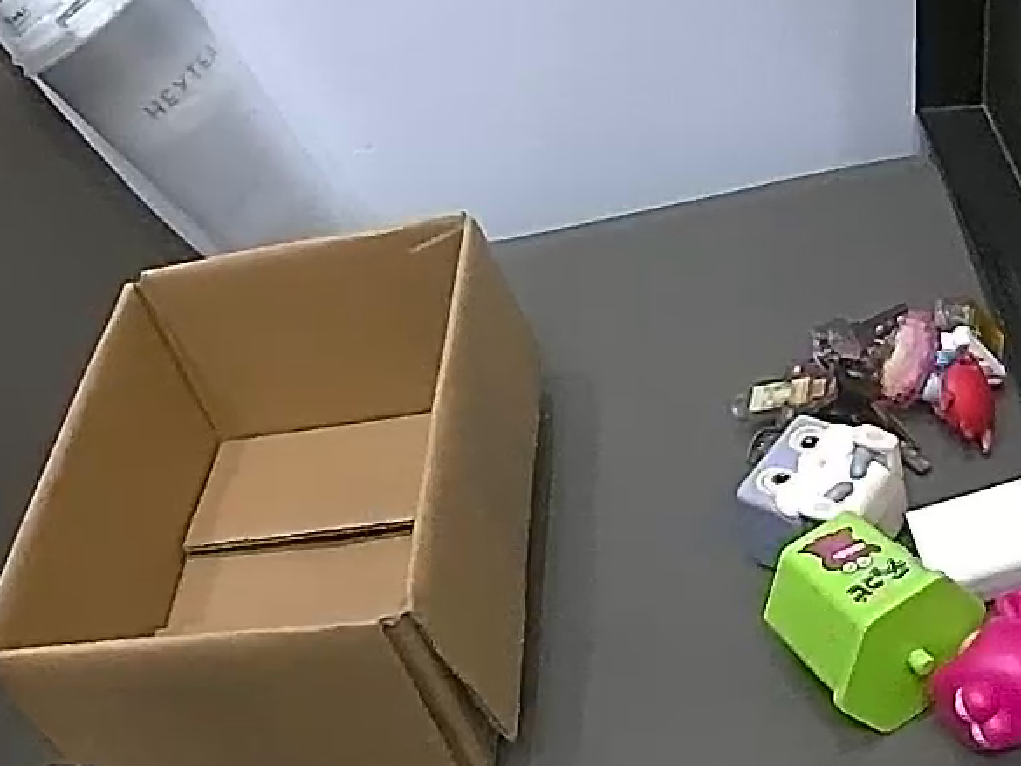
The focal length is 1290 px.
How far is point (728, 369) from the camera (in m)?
0.533
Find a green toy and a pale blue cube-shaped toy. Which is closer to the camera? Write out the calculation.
Green toy: at (859, 608), depth ≈ 36.8 cm
Pale blue cube-shaped toy: at (821, 466), depth ≈ 43.5 cm
Comparison: 36.8 < 43.5
Closer to the camera: green toy
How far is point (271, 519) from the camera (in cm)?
52.1
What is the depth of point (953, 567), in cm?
41.2
